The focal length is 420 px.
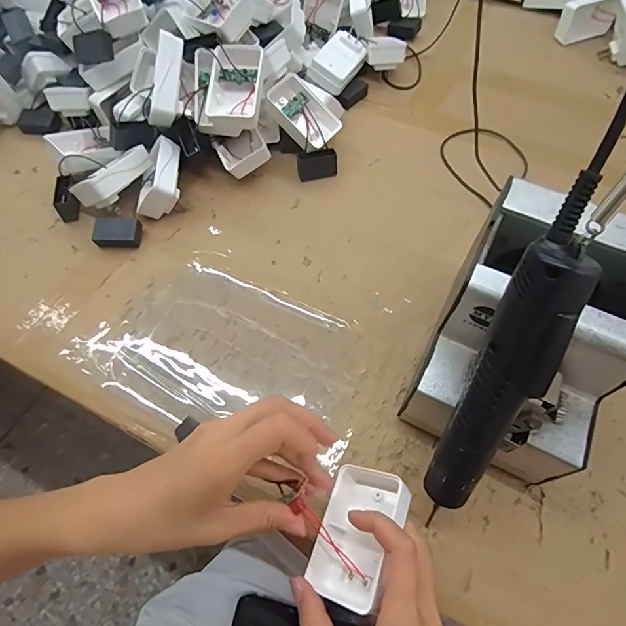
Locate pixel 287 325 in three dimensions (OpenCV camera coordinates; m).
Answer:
(-0.027, 0.012, 0.435)

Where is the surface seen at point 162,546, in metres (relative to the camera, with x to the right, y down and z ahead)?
(-0.091, 0.142, 0.257)

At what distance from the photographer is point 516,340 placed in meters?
0.24

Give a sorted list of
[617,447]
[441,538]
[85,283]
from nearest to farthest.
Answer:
[441,538] < [617,447] < [85,283]

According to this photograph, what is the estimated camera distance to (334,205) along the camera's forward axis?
515mm

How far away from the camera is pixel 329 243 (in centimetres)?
48.4

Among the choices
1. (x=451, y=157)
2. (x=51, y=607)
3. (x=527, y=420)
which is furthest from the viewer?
(x=51, y=607)

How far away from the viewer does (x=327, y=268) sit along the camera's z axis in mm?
467

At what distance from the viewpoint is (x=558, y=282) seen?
0.21m

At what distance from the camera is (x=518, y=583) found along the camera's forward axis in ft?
1.07

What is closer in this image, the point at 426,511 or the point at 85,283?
the point at 426,511

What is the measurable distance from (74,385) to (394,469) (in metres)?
0.31

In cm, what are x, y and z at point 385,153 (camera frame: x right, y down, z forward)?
(9.6, -21.1, 56.0)

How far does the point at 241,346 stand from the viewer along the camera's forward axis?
16.53 inches

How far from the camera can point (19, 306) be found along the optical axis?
0.44 m

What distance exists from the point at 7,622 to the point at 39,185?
973 mm

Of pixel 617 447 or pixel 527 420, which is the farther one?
pixel 617 447

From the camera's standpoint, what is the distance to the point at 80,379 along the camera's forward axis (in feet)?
1.33

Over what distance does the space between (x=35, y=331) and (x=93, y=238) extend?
0.378ft

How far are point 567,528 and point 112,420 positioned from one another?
39.7 cm

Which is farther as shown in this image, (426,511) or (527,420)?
(426,511)

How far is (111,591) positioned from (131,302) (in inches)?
33.74

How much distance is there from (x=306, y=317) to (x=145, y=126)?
317mm
